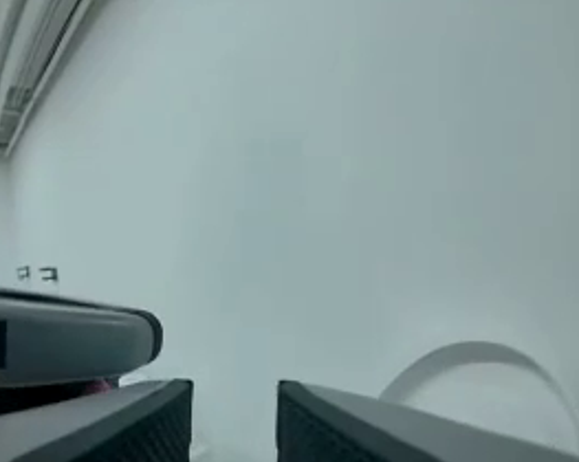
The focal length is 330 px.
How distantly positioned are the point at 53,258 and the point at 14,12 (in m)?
1.670

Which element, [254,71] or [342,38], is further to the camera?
[254,71]

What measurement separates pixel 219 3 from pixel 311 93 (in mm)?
487

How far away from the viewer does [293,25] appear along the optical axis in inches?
27.90

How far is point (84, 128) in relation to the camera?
1.534m

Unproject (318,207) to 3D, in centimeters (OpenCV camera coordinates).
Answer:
(6.0, -4.8, 69.6)

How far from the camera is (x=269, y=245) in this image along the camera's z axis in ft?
2.558

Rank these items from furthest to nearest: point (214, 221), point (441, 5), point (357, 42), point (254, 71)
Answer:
point (214, 221) > point (254, 71) > point (357, 42) > point (441, 5)

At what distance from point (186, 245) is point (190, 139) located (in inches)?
12.89

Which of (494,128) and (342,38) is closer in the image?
(494,128)

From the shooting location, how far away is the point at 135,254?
1201mm

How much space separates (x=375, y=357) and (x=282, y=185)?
409 millimetres

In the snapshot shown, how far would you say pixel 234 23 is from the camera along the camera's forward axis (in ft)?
2.708

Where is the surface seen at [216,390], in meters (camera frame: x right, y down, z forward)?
(-0.205, 0.478, 0.921)

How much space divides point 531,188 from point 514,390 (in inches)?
11.63

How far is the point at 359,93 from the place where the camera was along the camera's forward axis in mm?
625

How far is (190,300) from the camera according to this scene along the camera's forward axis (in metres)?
0.983

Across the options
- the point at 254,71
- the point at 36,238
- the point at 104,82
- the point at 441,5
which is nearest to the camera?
the point at 441,5

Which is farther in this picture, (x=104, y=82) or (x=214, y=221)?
(x=104, y=82)

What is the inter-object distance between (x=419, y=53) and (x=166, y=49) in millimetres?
887

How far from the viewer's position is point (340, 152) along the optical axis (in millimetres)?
659

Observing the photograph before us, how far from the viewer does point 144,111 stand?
1133 mm

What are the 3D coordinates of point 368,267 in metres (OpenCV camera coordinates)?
(0.149, 0.068, 0.627)
